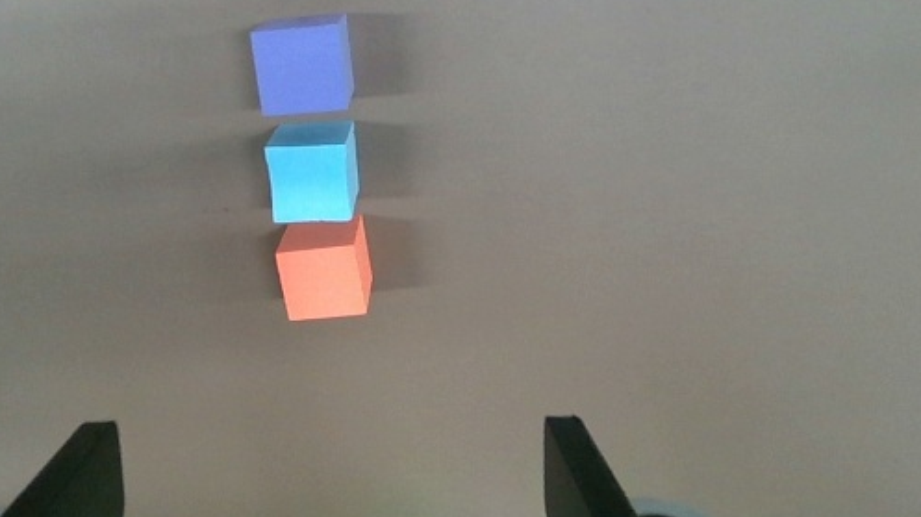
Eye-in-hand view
(1) By how much, and which way, is the orange block at (325,267) off to the side of the gripper?
Solution: Left by 1.1 inches
(2) how much to nudge the hand left or right for the blue block at (304,52)
Solution: Left by 1.5 inches
(3) Give the vertical distance between the gripper's pointing direction and the blue block at (304,52) in the hand-mounted camera view.
Solution: Up by 3.9 inches
